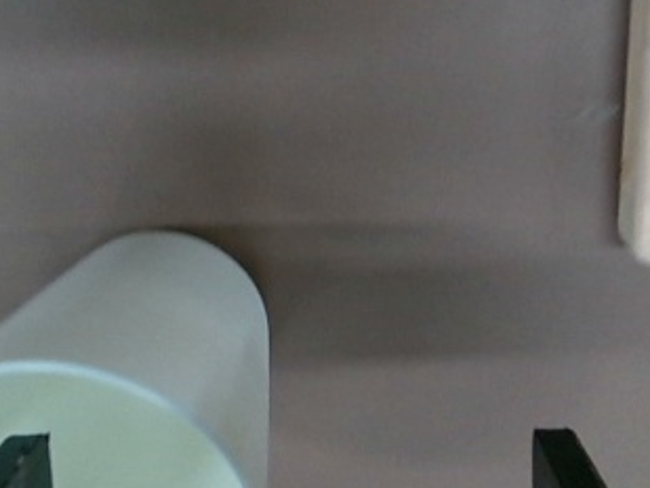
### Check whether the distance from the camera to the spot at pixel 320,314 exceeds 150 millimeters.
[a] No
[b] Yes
b

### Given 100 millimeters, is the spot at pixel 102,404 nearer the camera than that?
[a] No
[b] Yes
a

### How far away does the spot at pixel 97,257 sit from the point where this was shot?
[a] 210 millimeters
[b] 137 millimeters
a

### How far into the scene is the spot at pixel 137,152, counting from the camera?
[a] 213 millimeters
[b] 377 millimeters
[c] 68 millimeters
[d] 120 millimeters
a

